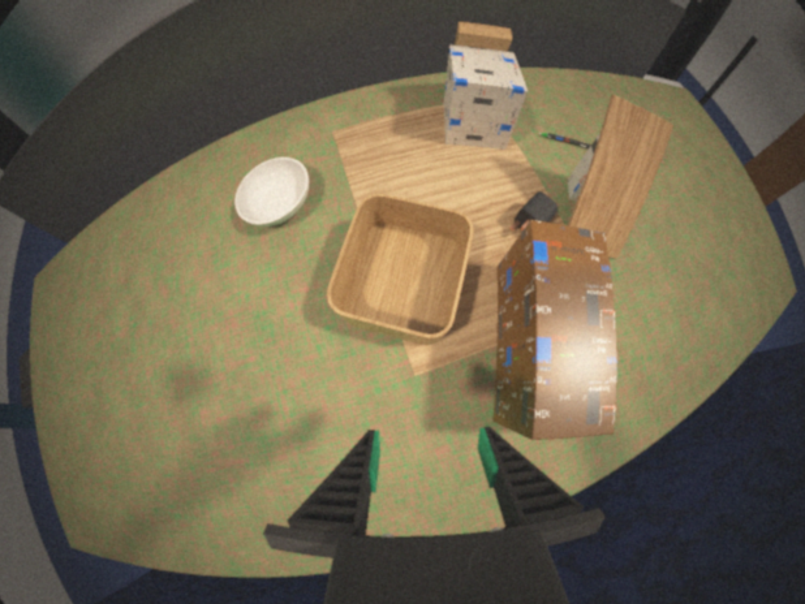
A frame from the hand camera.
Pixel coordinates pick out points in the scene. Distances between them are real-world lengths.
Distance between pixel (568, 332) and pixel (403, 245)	219 mm
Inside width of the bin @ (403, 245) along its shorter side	117 mm
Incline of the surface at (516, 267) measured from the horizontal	90°
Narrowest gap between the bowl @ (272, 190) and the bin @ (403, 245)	86 mm
